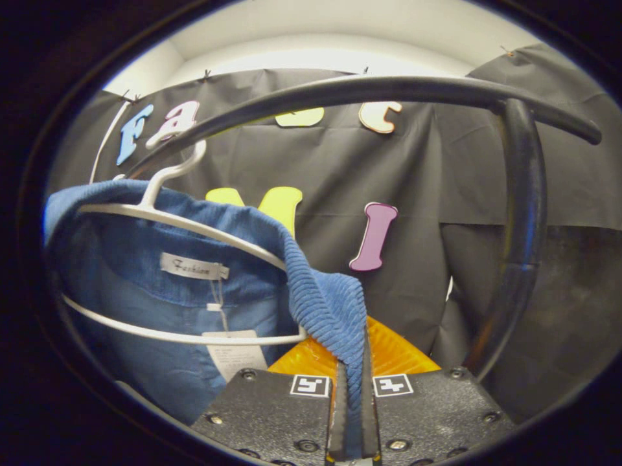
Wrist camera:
estimated depth of the spot at pixel (422,104): 65.7 centimeters.
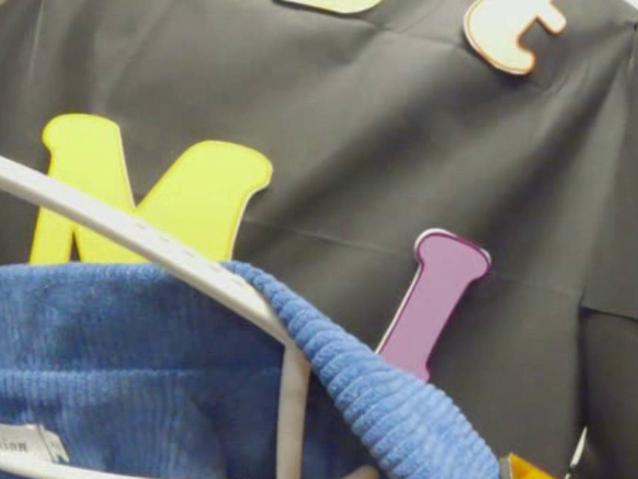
estimated depth of the spot at pixel (566,177): 66.2 centimeters.
